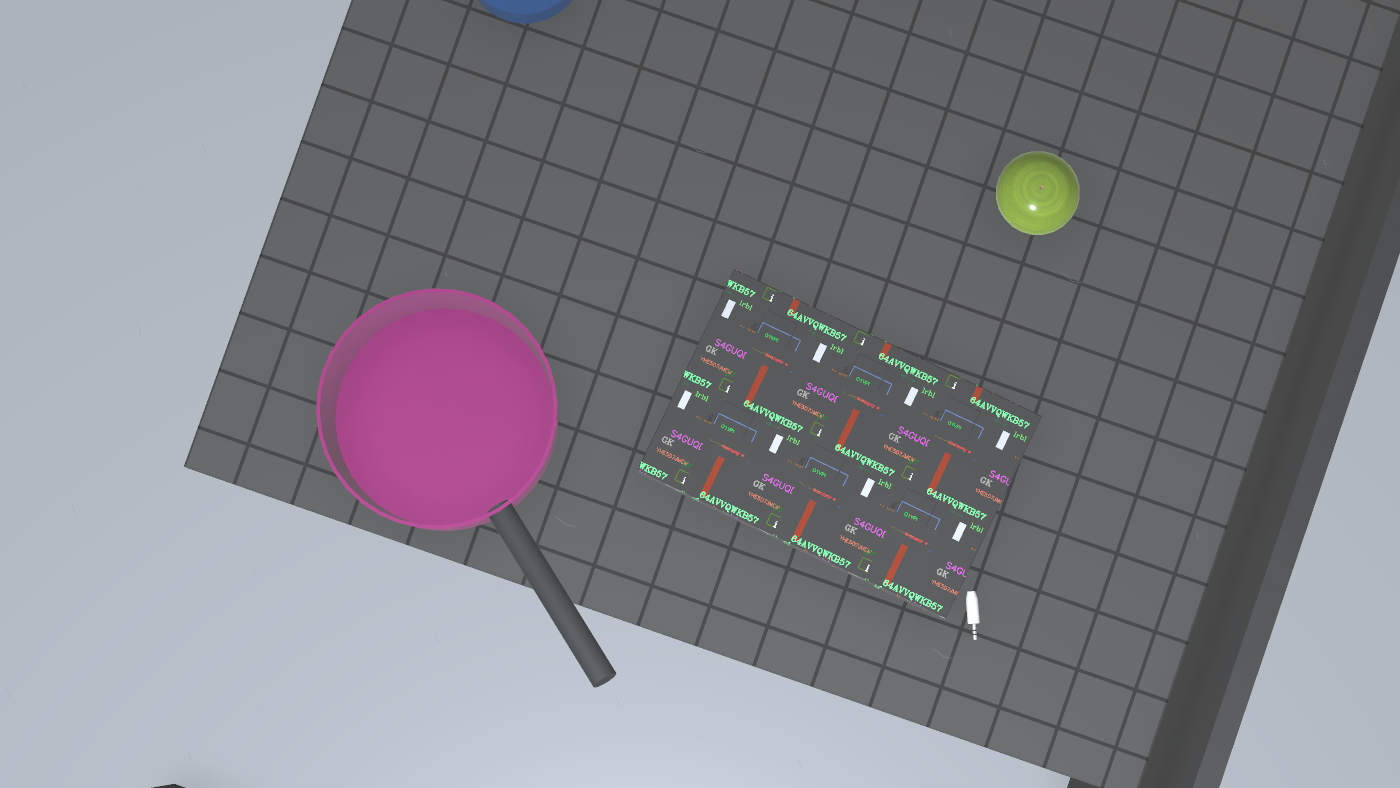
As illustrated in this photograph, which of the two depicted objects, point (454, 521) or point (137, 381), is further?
point (137, 381)

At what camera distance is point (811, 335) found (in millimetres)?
3368

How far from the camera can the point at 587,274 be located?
11.232 ft

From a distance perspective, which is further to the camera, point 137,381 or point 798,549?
point 137,381

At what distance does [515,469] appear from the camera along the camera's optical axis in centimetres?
340.7

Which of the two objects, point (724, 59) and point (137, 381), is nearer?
point (724, 59)

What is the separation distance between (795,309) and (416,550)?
3.170 feet

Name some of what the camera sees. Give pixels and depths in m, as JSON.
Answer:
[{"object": "pot", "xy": [449, 429], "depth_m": 3.409}]

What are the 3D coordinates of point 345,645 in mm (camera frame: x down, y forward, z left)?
(266, 4217, 375)

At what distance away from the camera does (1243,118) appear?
3.434 m

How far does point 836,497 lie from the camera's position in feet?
11.015

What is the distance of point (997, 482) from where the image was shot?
3358mm

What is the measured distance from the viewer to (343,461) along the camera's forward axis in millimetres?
3398

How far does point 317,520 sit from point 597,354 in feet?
2.903

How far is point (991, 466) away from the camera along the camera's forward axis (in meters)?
3.359

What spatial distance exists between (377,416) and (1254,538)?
0.754 meters

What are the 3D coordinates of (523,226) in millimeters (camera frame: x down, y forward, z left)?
(-144, 3427, 152)

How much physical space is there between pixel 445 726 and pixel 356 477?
0.852 metres
